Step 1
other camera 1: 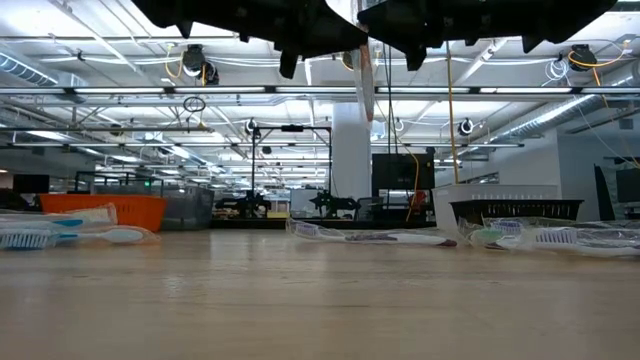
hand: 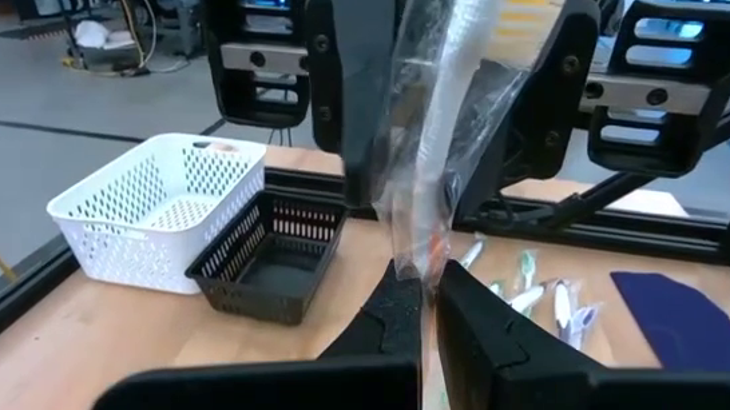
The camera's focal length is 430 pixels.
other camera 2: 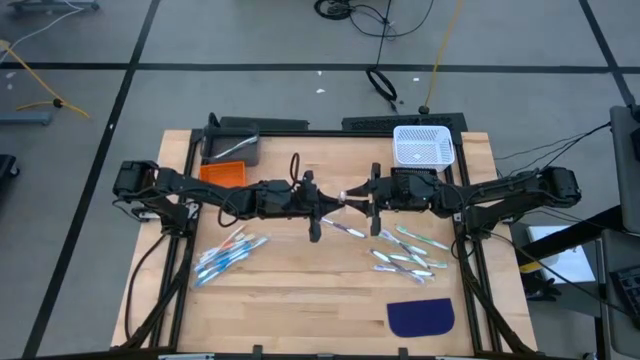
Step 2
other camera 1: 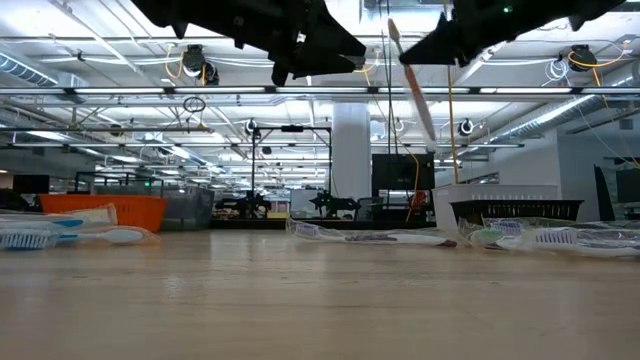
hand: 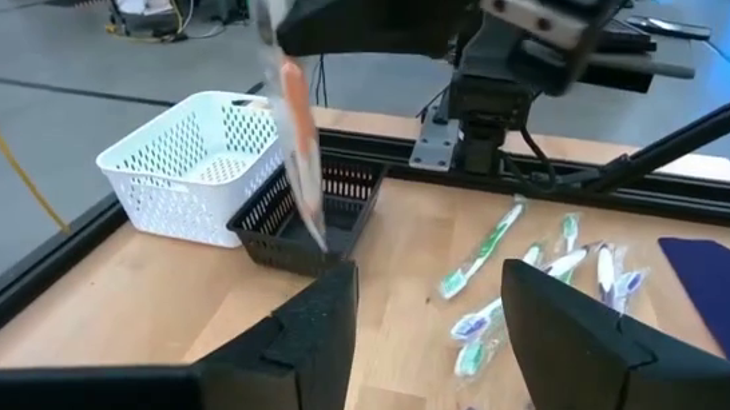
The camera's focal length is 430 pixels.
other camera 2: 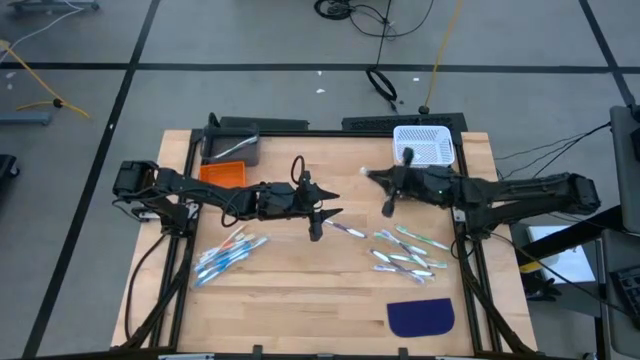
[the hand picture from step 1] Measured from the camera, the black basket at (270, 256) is 49 cm away.
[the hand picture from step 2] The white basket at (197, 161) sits 55 cm from the camera.
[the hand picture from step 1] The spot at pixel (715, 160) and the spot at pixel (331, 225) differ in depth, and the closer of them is the spot at pixel (331, 225).
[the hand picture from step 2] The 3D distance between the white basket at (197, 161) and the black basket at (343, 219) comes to 21 cm.
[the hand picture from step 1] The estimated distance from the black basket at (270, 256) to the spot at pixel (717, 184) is 282 cm.
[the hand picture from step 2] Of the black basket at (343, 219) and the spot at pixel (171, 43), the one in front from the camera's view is the black basket at (343, 219).
